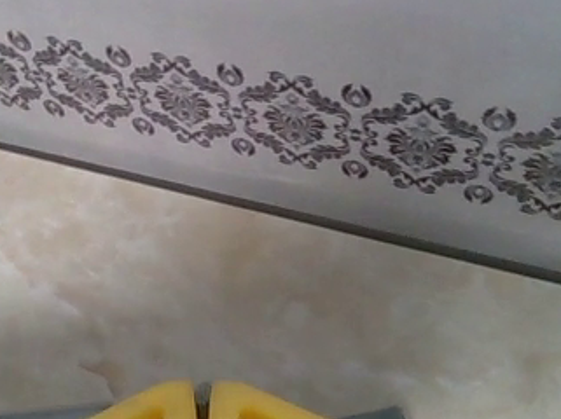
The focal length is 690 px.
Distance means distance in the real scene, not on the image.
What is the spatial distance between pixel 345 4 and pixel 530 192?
0.130 meters

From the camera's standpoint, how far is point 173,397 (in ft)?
0.282

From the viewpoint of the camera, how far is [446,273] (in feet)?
1.207

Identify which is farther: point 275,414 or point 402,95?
point 402,95

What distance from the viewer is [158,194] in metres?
0.405

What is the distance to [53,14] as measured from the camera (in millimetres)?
319

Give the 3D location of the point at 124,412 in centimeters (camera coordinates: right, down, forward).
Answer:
(-1.8, 2.4, 8.1)

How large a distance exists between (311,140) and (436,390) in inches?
5.16

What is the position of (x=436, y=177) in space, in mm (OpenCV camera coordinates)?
(73, -16, 340)

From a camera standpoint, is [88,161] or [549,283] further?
[88,161]

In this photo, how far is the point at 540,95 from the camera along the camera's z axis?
0.910 feet

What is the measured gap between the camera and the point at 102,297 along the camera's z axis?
14.71 inches

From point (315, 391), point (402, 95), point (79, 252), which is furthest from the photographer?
point (79, 252)

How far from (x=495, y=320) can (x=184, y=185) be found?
0.601ft

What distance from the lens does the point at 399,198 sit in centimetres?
36.4

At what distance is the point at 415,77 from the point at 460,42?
2.7cm

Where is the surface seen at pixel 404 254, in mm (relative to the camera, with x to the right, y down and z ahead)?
(64, 23, 374)

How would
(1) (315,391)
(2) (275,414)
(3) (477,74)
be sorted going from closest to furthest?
(2) (275,414)
(3) (477,74)
(1) (315,391)

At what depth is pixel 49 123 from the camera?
0.407 metres

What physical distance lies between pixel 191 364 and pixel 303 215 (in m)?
0.105

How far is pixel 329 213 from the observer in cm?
39.3

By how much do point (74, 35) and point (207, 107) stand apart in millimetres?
76

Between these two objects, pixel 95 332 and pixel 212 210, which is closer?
pixel 95 332
